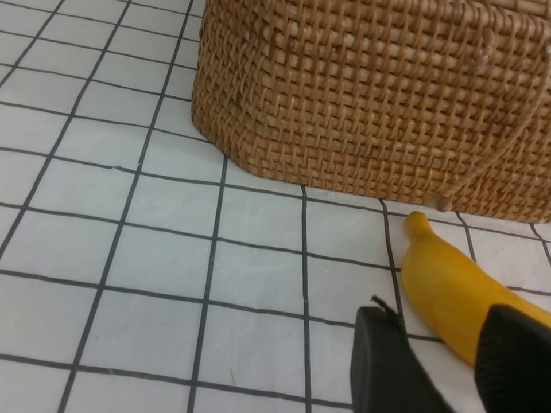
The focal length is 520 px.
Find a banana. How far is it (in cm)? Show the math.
Location: (445, 292)
Edge pixels: (456, 354), (503, 286)
Size in the image = sqrt((503 - 456)**2 + (354 - 286)**2) = 83 px
Physical size ~ 3.7 cm
Distance = focal length * physical size / size in the image = 520 * 3.7 / 83 = 23.2 cm
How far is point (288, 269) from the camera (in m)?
0.258
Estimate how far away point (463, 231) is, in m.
0.298
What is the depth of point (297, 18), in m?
0.237
